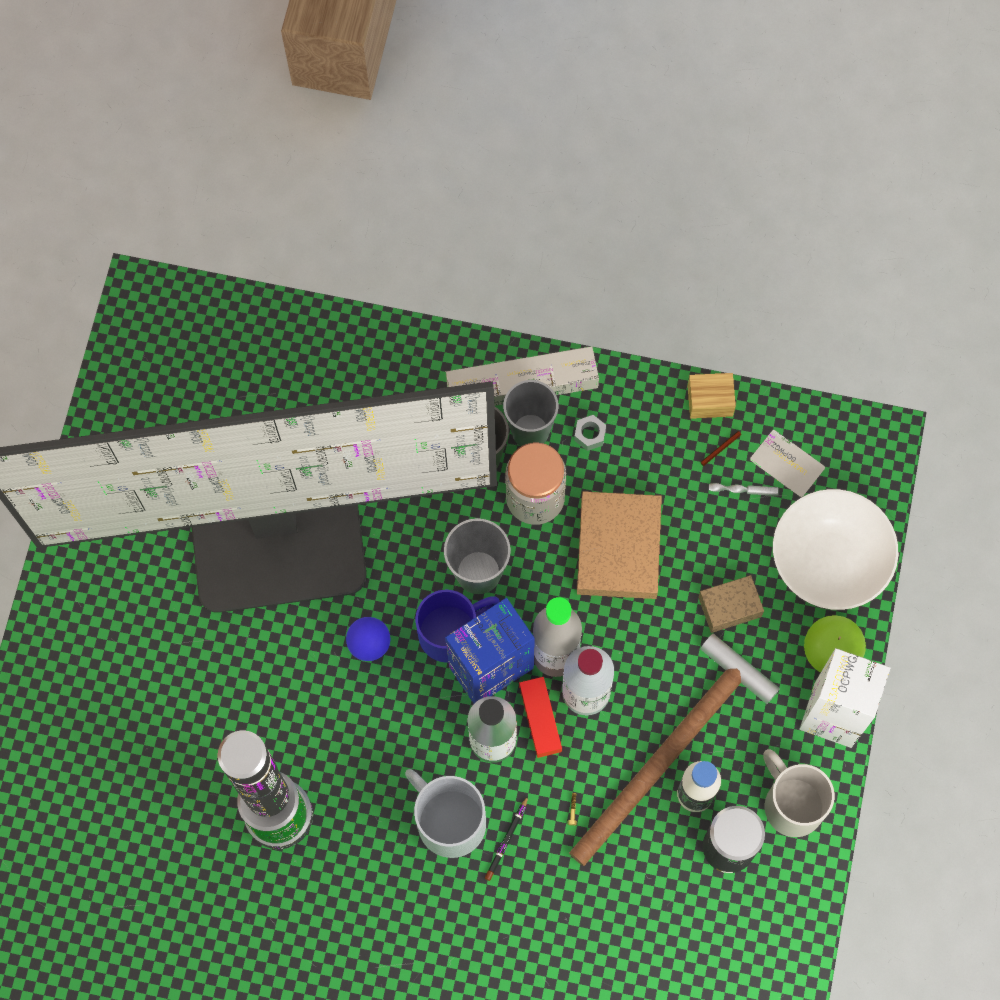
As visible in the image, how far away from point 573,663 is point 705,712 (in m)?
0.21

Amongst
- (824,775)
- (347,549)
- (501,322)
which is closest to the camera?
(824,775)

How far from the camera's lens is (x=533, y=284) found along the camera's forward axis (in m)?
3.90

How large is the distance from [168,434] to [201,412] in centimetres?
51.7

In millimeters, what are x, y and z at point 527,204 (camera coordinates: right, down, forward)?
(49, -531, 3946)

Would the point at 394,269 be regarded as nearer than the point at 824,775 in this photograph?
No

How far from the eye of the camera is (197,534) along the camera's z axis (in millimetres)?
2879

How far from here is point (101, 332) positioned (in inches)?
117.12

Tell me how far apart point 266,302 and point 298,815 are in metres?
0.73

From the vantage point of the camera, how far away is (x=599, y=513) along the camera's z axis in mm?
2860

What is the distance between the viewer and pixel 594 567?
2.84 meters

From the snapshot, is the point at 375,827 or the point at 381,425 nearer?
the point at 381,425

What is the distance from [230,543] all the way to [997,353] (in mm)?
1599

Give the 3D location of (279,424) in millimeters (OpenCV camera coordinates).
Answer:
(-245, -84, 2445)

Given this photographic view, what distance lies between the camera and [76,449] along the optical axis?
7.975 feet

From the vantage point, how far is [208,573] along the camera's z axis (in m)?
2.86

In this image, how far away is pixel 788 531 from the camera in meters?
2.86
